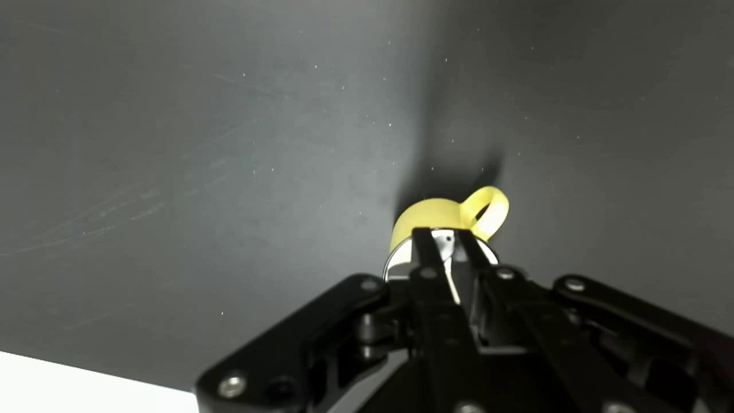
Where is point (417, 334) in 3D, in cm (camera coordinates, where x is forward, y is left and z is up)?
(10.1, -1.1, -3.0)

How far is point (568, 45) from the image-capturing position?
34.6 cm

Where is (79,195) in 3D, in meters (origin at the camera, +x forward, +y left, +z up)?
(0.434, 0.298, 0.013)

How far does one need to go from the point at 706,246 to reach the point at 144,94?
0.55m

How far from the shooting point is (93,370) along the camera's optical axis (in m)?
0.52

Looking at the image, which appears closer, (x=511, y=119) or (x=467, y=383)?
(x=467, y=383)

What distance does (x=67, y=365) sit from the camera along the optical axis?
52.5cm

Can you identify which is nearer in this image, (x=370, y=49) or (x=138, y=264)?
(x=370, y=49)

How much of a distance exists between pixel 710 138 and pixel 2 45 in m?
0.63

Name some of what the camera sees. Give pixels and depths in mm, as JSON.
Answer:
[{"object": "cup", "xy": [430, 214], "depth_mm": 350}]

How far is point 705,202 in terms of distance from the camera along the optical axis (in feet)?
1.26

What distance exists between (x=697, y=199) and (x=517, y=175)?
16.2 centimetres

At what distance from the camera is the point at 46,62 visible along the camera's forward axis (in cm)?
38.6

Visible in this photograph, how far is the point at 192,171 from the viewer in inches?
16.26

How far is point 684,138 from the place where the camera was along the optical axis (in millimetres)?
364

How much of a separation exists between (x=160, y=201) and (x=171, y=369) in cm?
22.0

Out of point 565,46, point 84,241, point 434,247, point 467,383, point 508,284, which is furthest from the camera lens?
point 84,241

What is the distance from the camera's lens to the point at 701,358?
9.3 centimetres
